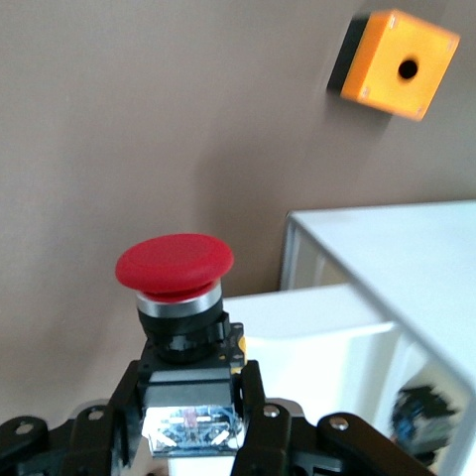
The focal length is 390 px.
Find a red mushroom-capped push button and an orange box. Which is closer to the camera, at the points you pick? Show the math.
Red mushroom-capped push button: at (173, 268), depth ≈ 12.2 cm
Orange box: at (402, 55), depth ≈ 33.8 cm
Compare the depths: 12.2 < 33.8
Answer: red mushroom-capped push button
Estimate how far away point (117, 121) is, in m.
0.37
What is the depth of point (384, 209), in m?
0.47
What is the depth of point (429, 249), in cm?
37.2
